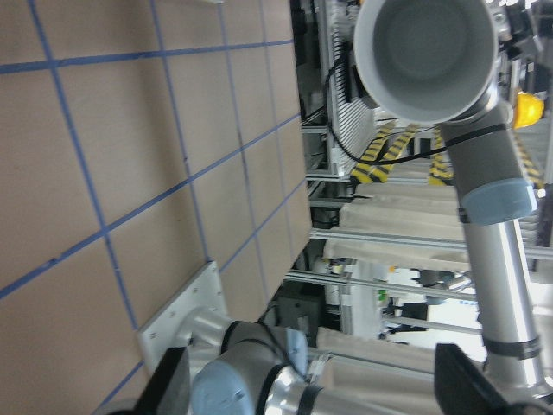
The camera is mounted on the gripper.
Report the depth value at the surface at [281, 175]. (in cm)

98.4 cm, roughly.

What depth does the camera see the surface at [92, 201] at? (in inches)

The camera is 20.6 in from the surface at [92, 201].

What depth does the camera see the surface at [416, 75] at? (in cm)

36.3 cm.

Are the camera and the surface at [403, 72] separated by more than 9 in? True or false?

true

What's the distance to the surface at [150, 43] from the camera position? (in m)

About 0.587 m.

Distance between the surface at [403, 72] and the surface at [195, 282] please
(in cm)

The distance is about 50.8 cm.

